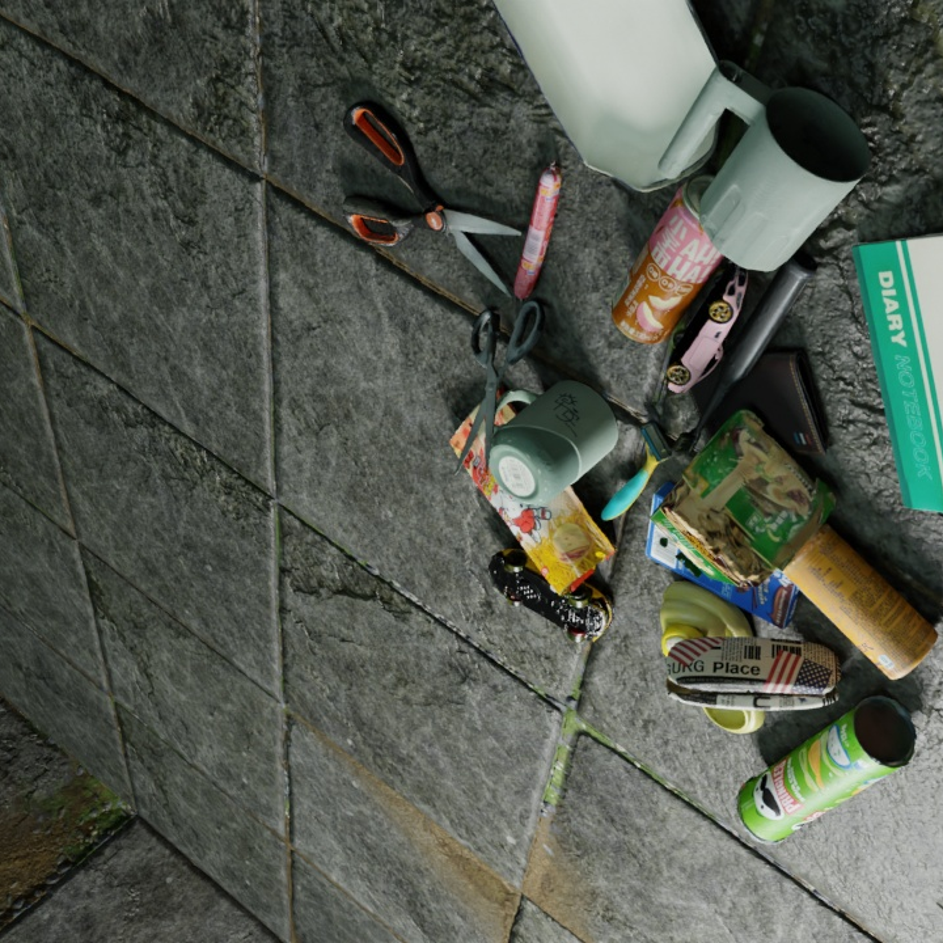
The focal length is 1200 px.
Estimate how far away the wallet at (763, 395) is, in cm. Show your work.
Edges: (705, 433), (827, 433)
Actual size across the line of sight ≈ 10.3 cm
Size in pixels = 827 − 705 = 122 px
Distance = focal length × actual size / size in pixels = 1200 × 10.3 / 122 = 101.3 cm
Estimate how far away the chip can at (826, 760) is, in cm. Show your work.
Edges: (746, 828), (909, 713)
Actual size across the line of sight ≈ 19.6 cm
Size in pixels = √((909 − 746)² + (828 − 713)²) = 199 px
Distance = focal length × actual size / size in pixels = 1200 × 19.6 / 199 = 118.2 cm
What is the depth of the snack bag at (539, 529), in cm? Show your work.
Edges: (478, 407), (574, 590)
Actual size across the line of sight ≈ 21.1 cm
Size in pixels = √((574 − 478)² + (590 − 407)²) = 207 px
Distance = focal length × actual size / size in pixels = 1200 × 21.1 / 207 = 122.3 cm
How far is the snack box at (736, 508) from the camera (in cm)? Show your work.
Edges: (696, 455), (795, 554)
Actual size across the line of sight ≈ 12.0 cm
Size in pixels = √((795 − 696)² + (554 − 455)²) = 140 px
Distance = focal length × actual size / size in pixels = 1200 × 12.0 / 140 = 102.9 cm
